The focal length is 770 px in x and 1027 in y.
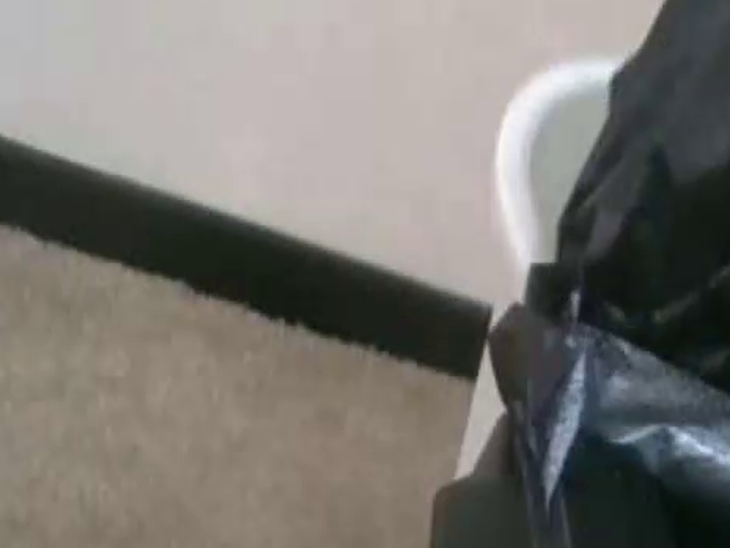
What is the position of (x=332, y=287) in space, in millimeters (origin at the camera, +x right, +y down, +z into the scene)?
(-23, 9, 610)

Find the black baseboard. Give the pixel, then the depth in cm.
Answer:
(96,218), 61.2 cm

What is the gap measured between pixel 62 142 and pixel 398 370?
0.280m

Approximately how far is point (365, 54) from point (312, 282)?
0.143m

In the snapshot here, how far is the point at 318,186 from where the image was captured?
58.4 cm

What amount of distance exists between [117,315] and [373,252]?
193 mm

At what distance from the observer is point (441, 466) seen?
57.2 centimetres

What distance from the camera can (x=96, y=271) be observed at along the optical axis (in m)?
0.629

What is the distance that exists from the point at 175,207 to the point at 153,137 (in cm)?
4.0

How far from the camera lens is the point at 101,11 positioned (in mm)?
556

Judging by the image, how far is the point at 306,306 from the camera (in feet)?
2.030

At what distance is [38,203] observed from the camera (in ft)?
2.013

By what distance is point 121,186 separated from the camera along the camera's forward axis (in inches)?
23.65

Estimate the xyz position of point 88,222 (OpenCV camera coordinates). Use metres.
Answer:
(-0.205, -0.026, 0.615)

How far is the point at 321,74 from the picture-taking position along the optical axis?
55.0 cm
